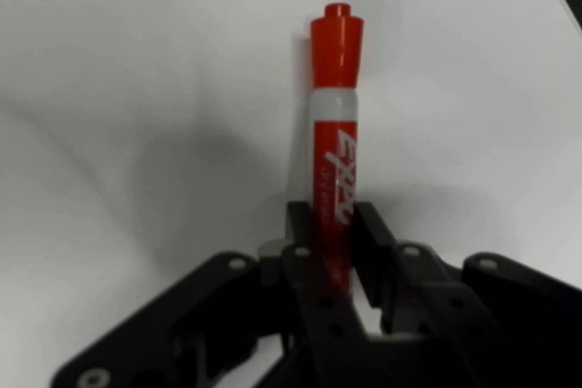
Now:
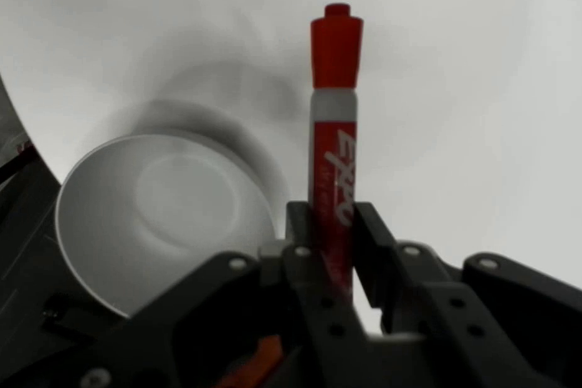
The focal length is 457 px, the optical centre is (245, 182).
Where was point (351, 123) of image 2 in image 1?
moved
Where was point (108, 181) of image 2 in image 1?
out of view
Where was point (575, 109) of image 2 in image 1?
out of view
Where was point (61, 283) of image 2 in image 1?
out of view
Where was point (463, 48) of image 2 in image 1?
out of view
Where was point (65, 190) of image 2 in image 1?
out of view
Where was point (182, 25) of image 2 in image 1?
out of view
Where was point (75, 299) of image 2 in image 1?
out of view
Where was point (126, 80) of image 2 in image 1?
out of view
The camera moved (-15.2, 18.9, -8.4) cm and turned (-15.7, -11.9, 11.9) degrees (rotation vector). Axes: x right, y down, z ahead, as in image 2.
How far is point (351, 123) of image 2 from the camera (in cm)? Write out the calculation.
Same point in image 1: it moved, so can't triangulate
Depth by eye: about 15.5 cm
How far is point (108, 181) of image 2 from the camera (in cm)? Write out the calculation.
Same point in image 1: out of view, so can't triangulate
Depth by eye: about 36.8 cm
